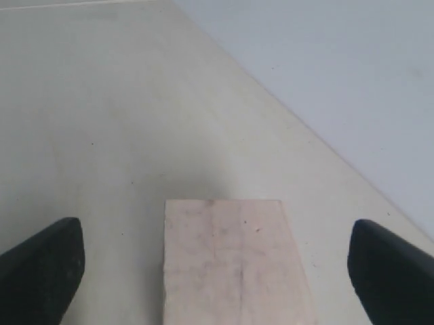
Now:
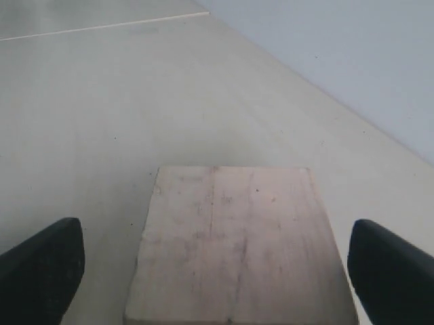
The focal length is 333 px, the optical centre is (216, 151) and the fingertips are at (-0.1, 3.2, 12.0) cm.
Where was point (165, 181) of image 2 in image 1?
[173, 215]
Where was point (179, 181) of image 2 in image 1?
[184, 214]
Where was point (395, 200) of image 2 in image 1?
[336, 205]
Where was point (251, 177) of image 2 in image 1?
[239, 210]
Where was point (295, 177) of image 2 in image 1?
[271, 209]
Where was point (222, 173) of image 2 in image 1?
[216, 207]
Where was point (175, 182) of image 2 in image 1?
[182, 216]
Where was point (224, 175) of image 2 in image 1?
[218, 208]
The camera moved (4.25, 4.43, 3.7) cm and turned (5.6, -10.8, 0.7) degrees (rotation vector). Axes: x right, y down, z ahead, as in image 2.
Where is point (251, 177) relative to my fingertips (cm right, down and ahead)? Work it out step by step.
In image 1: (239, 210)
Lens distortion: small
With the camera's turn undone = (239, 210) rotated by (-5.6, 10.8, -0.7) degrees = (306, 246)
Parallax in y = 246 - 177 = 69 px
Pixels from centre = 246 - 151 = 95 px
Depth = (focal length × move down - pixels from centre × move ahead) / parallax = (333 × 4.43 - 95 × 3.7) / 69 = (1475.19 - 351.5) / 69 = 1123.69 / 69 = 16.3 cm
Right of the camera = (x - centre x) × depth / focal length = (251 - 216) × 16.3 / 333 = 1.7 cm
Down from the camera = (y - centre y) × depth / focal length = (177 - 151) × 16.3 / 333 = 1.3 cm
From the fingertips = (right, down, depth) - fingertips = (1.7, 1.3, 16.3) - (-0.1, 3.2, 12.0) = (1.8, -1.9, 4.3) cm
Between the fingers? no
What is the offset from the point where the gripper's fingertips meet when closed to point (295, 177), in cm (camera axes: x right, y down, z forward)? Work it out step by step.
In image 1: (271, 209)
Lens distortion: small
With the camera's turn undone = (271, 209) rotated by (-5.6, 10.8, -0.7) degrees = (342, 246)
Parallax in y = 246 - 177 = 69 px
Pixels from centre = 246 - 151 = 95 px
Depth = (focal length × move down - pixels from centre × move ahead) / parallax = (333 × 4.43 - 95 × 3.7) / 69 = (1475.19 - 351.5) / 69 = 1123.69 / 69 = 16.3 cm
Right of the camera = (x - centre x) × depth / focal length = (295 - 216) × 16.3 / 333 = 3.9 cm
Down from the camera = (y - centre y) × depth / focal length = (177 - 151) × 16.3 / 333 = 1.3 cm
From the fingertips = (right, down, depth) - fingertips = (3.9, 1.3, 16.3) - (-0.1, 3.2, 12.0) = (4.0, -1.9, 4.3) cm
Between the fingers? no
